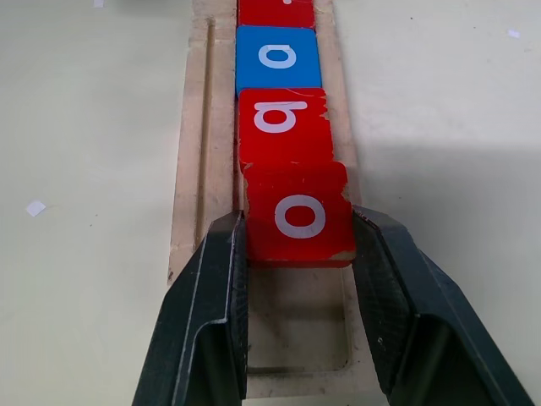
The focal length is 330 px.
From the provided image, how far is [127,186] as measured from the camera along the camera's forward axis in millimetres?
111

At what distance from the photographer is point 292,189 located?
9.5cm

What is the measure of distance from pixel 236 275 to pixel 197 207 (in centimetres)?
4.4

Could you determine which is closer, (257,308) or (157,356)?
(157,356)

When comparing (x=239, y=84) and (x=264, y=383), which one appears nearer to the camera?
(x=264, y=383)

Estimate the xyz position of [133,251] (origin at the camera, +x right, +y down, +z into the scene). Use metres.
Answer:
(-0.041, 0.015, 0.102)

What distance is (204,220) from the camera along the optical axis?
4.14 inches

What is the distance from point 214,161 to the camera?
0.114 m

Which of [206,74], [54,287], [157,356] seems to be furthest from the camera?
[206,74]

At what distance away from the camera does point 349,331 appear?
0.312 feet

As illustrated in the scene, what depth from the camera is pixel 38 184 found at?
0.111 meters

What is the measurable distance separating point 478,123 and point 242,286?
120 millimetres

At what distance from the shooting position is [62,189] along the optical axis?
111 mm

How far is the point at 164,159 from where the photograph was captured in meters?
0.115

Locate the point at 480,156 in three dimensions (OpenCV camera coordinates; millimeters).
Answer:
(82, -18, 125)

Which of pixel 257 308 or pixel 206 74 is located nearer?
pixel 257 308

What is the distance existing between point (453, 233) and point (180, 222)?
0.091 m

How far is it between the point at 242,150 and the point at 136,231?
42 mm

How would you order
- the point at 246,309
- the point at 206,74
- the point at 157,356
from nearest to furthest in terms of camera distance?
1. the point at 157,356
2. the point at 246,309
3. the point at 206,74

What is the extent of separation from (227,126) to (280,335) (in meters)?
0.072

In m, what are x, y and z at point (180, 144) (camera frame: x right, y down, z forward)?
(-0.030, -0.020, 0.116)

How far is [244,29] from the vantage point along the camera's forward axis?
13.3 centimetres

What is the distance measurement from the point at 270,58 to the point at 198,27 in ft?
0.131
